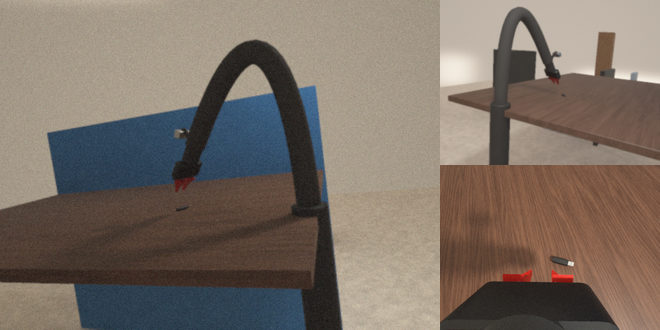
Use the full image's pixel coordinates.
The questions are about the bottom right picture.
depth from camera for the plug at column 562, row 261 approximately 22.2 cm
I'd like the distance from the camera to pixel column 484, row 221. approximately 27.8 cm
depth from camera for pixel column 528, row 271 approximately 14.4 cm
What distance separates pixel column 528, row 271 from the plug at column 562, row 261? approximately 9.5 cm
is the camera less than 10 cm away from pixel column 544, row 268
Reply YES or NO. NO
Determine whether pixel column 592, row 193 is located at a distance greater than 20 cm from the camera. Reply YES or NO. YES
